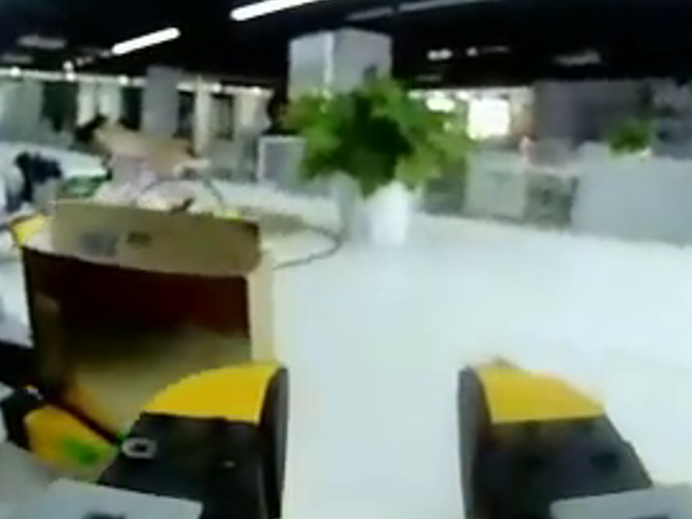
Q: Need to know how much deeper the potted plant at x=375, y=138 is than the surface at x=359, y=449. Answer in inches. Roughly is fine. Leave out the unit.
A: 23
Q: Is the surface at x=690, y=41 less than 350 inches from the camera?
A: Yes
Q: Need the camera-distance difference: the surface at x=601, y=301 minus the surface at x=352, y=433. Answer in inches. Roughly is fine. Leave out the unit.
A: 11
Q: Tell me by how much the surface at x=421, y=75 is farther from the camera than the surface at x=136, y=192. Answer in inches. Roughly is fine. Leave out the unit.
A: 165
